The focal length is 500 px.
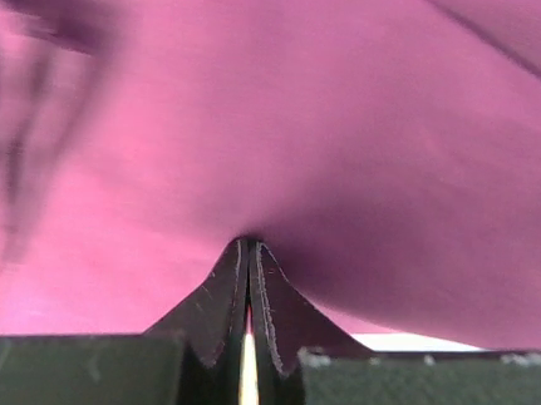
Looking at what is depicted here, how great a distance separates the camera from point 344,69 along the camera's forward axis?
0.348ft

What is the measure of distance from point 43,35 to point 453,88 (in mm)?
86

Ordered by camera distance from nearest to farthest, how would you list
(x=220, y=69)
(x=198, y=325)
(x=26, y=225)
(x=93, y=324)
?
(x=198, y=325), (x=220, y=69), (x=26, y=225), (x=93, y=324)

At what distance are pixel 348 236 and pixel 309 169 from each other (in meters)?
0.023

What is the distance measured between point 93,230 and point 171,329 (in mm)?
64

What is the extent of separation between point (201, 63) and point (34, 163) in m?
0.049

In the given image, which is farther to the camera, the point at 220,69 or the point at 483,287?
the point at 483,287

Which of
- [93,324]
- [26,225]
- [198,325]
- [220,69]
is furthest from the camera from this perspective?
[93,324]

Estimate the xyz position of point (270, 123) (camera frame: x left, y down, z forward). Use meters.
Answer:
(0.000, -0.019, 0.116)

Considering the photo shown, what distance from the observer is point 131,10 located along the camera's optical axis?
0.102 metres

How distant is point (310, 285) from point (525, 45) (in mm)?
81

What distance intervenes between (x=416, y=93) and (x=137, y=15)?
0.062 m

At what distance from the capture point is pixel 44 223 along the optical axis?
133mm

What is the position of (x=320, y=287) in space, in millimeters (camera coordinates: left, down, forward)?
(-14, 24, 143)

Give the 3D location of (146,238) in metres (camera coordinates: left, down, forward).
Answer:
(0.035, 0.010, 0.139)

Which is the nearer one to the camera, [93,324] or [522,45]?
[522,45]

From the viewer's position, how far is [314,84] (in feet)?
0.358

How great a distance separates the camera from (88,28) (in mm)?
103

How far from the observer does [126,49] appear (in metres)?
0.107

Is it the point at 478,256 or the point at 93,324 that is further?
the point at 93,324

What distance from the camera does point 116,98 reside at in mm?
114

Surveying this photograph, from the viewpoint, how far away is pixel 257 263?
123 mm

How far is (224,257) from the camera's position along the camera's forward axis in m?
0.128
